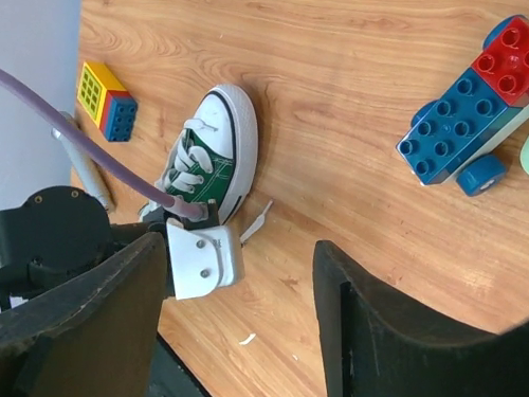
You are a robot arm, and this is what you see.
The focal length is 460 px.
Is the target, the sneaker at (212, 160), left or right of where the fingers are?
Left.

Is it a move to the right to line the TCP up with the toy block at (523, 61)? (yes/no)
Yes.

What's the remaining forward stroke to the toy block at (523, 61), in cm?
10.7 centimetres.

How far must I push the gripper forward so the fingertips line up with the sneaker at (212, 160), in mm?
224 millimetres.

